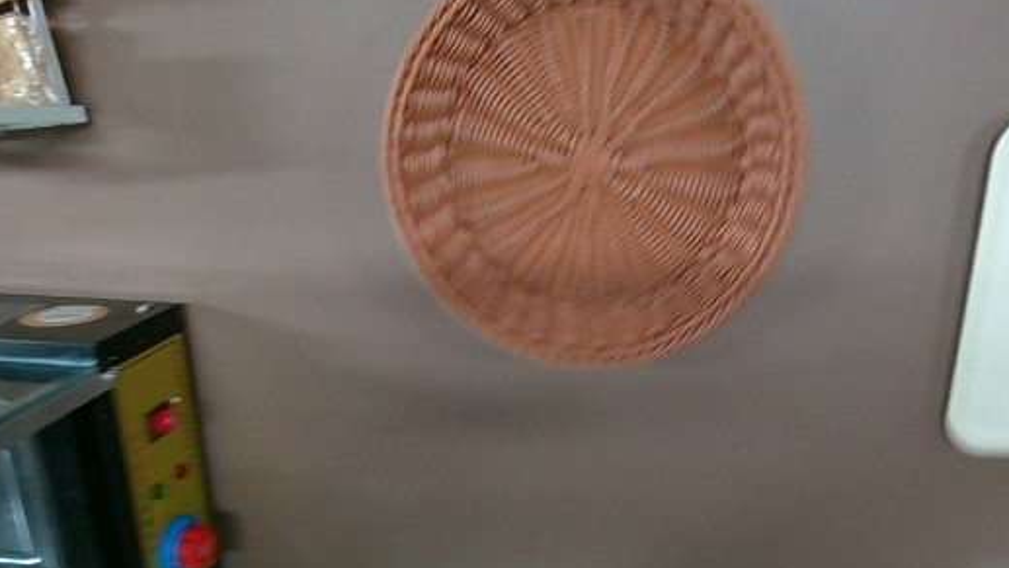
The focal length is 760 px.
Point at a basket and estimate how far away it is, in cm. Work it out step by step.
Location: (594, 123)
Opposite edges: (385, 148), (805, 148)
Apparent size = 805 - 385 = 420 px
True size ≈ 28.7 cm
Distance = focal length × true size / apparent size = 760 × 28.7 / 420 = 51.9 cm
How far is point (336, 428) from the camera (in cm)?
67.6
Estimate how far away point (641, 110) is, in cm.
54.3
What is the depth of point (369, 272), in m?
0.622
